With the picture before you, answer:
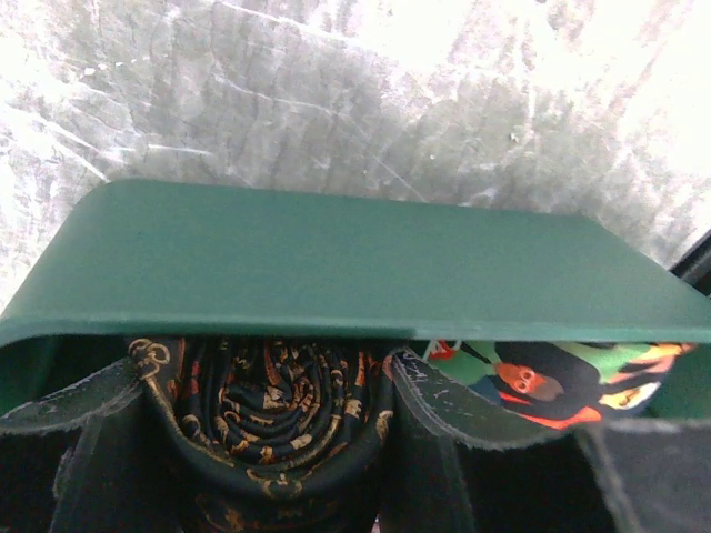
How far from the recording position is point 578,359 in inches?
5.37

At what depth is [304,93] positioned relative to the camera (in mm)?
157

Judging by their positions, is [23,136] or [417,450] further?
[23,136]

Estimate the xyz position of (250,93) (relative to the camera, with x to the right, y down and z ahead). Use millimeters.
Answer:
(-34, -56, 152)

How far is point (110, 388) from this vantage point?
0.271 ft

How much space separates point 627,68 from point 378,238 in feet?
0.37

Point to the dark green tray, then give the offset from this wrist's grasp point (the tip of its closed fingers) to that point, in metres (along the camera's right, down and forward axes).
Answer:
(339, 261), offset (0.016, -0.020, -0.020)

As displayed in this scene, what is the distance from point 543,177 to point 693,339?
0.281 ft

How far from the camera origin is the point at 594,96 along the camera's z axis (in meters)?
0.18

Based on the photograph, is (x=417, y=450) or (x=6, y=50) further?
(x=6, y=50)

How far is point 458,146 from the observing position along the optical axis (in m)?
0.18

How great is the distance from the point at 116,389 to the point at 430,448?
0.06m

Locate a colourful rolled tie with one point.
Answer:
(550,383)

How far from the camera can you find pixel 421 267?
13.5cm

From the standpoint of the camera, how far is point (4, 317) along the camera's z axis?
0.09 meters

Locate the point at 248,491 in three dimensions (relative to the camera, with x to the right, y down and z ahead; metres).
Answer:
(-0.019, 0.039, 0.081)

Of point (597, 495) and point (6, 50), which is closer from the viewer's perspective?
point (597, 495)

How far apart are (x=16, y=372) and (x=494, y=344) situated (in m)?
0.13

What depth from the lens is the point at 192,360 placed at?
0.338 feet
